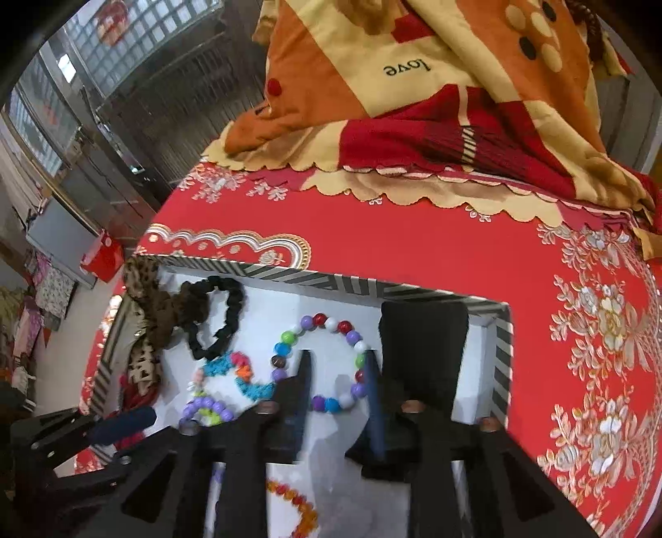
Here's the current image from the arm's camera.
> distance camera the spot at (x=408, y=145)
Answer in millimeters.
222 mm.
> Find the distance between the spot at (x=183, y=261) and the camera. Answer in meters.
0.201 m.
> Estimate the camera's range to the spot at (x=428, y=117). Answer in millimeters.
230 mm.
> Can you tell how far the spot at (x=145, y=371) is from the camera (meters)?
0.157 m.
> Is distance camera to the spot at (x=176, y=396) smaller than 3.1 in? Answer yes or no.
No.
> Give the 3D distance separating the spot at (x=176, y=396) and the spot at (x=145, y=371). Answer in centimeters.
3.6 cm.
